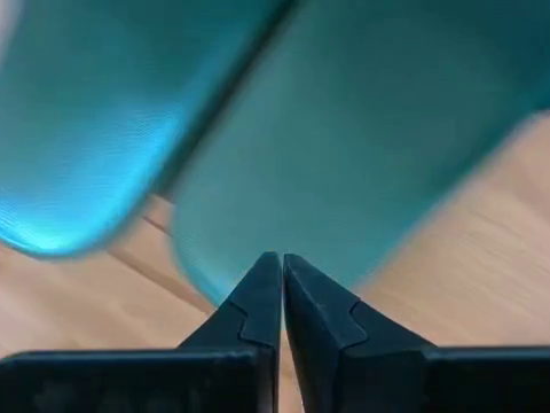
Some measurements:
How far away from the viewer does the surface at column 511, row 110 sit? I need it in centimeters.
~14.5 cm
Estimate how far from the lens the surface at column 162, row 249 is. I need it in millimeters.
~323 mm
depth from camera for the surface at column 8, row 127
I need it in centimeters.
~13.2 cm
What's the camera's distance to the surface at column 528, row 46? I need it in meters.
~0.141 m
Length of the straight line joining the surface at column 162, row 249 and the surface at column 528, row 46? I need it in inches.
~11.1 in
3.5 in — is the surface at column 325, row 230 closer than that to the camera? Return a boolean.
false
